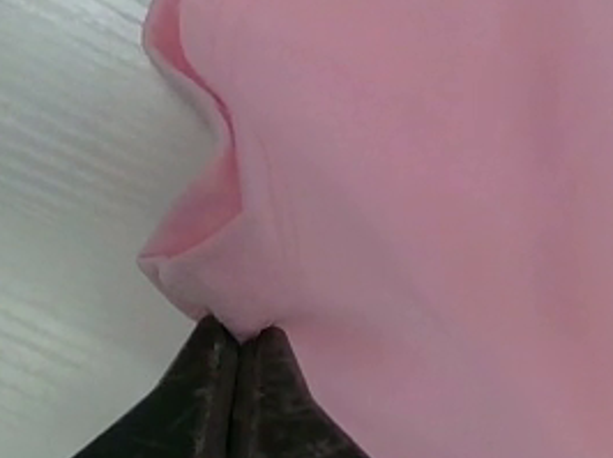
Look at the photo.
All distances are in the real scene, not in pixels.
A straight line from the point at column 74, row 408 to the point at column 591, row 31 would be 6.3 inches long.
A string stretched from the point at column 406, row 397 to the point at column 381, row 383 would measure 0.3 inches.
The point at column 33, row 24 appears at a camera distance of 8.5 inches.
The point at column 213, row 408 sits 4.1 inches from the camera.
The distance separating the point at column 554, row 410 and the point at column 33, row 24 is roughly 6.5 inches.
The camera sees the point at column 591, row 31 at a depth of 9.0 inches.
